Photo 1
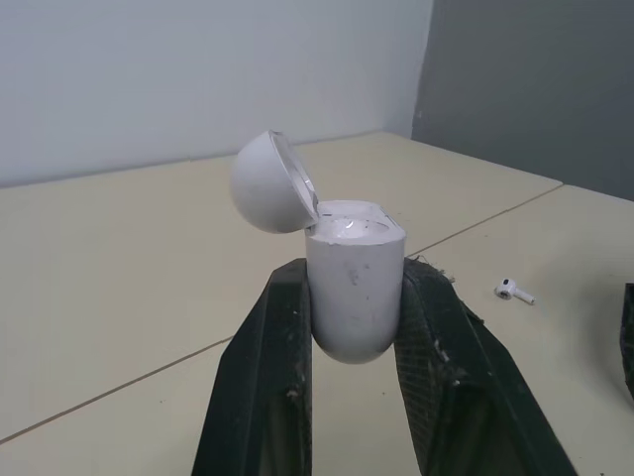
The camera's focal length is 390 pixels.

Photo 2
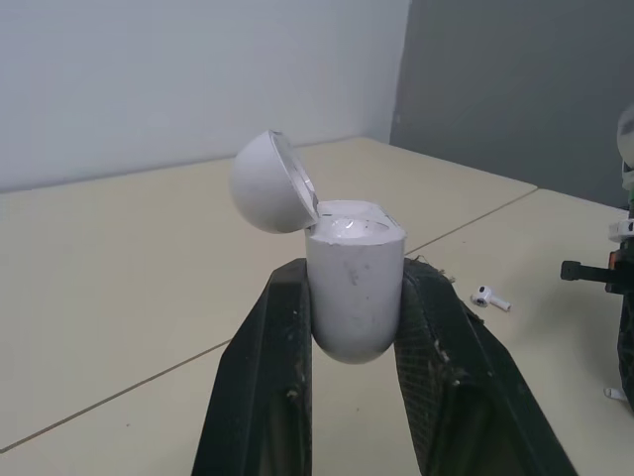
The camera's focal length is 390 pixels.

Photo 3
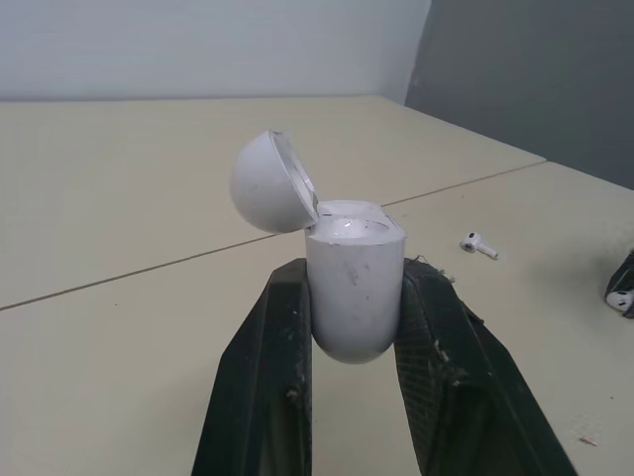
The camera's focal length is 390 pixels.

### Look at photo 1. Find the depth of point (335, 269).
7.4 centimeters.

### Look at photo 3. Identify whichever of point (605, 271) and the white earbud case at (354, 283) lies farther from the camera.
Point (605, 271).

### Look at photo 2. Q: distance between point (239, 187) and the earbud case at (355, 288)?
3.0 centimeters.

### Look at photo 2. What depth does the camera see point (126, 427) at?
20.4 centimeters.

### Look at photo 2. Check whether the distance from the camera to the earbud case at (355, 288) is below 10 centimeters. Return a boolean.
True

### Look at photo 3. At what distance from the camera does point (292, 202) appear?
7.4 centimeters.

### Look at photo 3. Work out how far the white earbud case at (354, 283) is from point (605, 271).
35.4 centimeters.

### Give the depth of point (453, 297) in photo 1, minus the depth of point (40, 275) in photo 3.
-15.8 centimeters.

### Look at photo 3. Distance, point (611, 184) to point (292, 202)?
65.3 centimeters.

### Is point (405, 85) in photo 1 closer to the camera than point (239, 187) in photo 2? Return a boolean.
False

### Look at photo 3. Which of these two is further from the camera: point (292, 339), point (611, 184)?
Point (611, 184).

